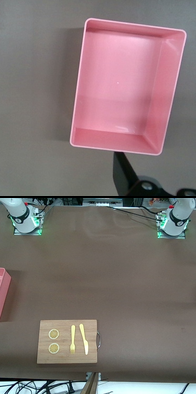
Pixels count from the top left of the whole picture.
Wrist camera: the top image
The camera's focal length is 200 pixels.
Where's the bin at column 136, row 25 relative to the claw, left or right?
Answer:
right
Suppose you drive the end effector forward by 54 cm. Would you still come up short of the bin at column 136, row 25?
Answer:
no
